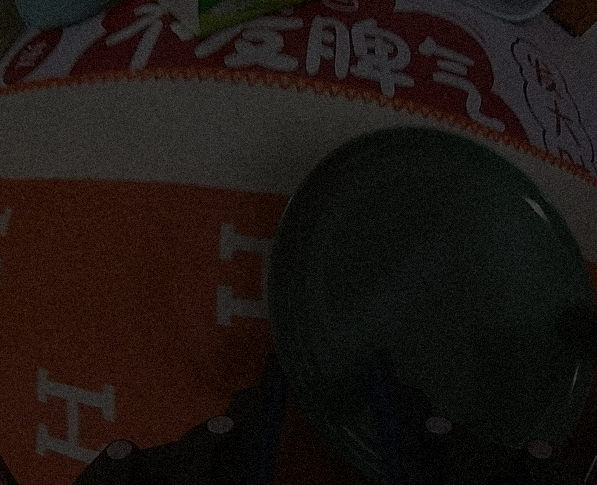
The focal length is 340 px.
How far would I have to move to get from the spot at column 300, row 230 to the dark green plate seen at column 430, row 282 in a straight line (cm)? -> roughly 6.4 cm
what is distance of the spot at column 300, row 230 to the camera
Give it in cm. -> roughly 13.0 cm
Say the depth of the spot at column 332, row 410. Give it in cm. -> roughly 11.2 cm
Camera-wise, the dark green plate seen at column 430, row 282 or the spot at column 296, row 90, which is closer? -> the dark green plate seen at column 430, row 282
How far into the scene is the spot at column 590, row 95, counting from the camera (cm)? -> roughly 24.8 cm
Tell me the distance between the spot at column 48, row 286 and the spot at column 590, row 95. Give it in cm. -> roughly 49.5 cm
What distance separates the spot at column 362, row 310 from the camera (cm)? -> roughly 13.2 cm
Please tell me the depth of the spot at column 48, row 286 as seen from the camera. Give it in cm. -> roughly 13.1 cm
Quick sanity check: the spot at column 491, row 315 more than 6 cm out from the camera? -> yes
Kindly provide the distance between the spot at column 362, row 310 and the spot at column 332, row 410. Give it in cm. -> roughly 4.2 cm
